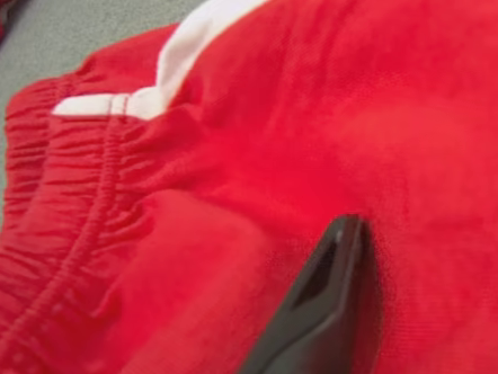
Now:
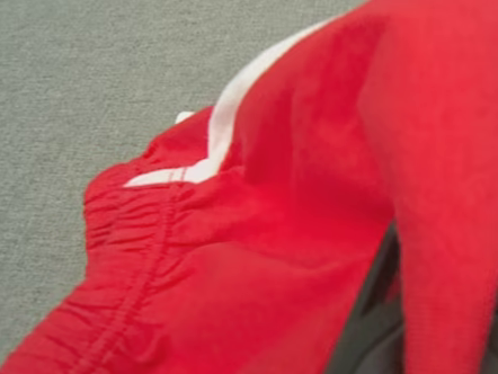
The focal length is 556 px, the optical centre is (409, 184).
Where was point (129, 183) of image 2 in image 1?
moved
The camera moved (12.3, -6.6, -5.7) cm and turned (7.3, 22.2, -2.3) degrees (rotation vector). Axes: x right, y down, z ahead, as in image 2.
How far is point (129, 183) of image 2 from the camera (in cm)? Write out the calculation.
In image 1: it moved, so can't triangulate
Depth ≈ 19.0 cm
